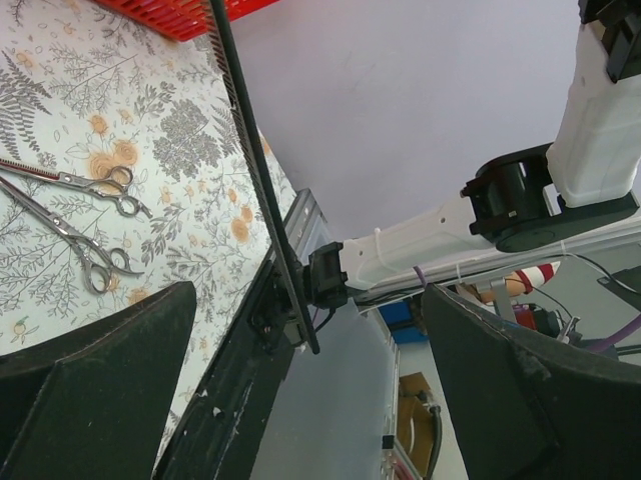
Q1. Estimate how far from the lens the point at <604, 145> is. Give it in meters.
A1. Approximately 0.302 meters.

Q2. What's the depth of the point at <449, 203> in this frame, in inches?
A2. It's 18.3 inches away.

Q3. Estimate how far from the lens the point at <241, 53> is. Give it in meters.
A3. 0.707 meters or so.

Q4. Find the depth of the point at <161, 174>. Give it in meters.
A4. Roughly 0.483 meters.

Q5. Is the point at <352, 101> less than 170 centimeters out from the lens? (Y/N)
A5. Y.

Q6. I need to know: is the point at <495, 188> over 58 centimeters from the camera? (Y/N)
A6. N.

